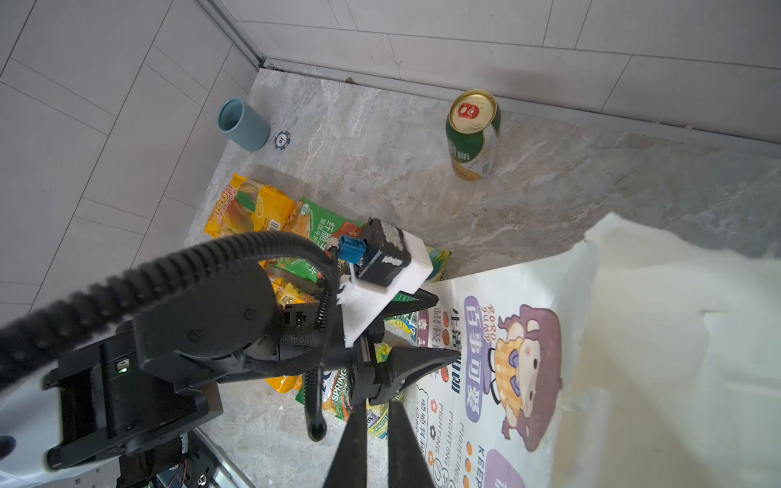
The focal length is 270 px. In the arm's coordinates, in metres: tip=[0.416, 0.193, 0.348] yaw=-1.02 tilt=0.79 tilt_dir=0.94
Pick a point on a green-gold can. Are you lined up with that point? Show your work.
Green-gold can: at (472, 135)
Going straight down, the gripper lands at: (442, 366)
Gap right in the image ≈ 0.049 m
Gap up in the image ≈ 0.244 m
Image right, in the arm's axes = (cos(yaw), sin(yaw)) = (cos(-1.02), sin(-1.02)) = (0.523, -0.852)
Image up, in the arm's axes = (-sin(yaw), cos(yaw)) = (0.852, 0.523)
Move = gap right * image right + gap up * image up = 0.049 * (0.523, -0.852) + 0.244 * (0.852, 0.523) = (0.234, 0.086) m
New position = tip + move = (0.416, 0.193) + (0.234, 0.086) = (0.650, 0.279) m
Length of the move = sqrt(0.234^2 + 0.086^2) = 0.249 m
Lined up (within 0.02 m)? 0.249 >= 0.02, so no
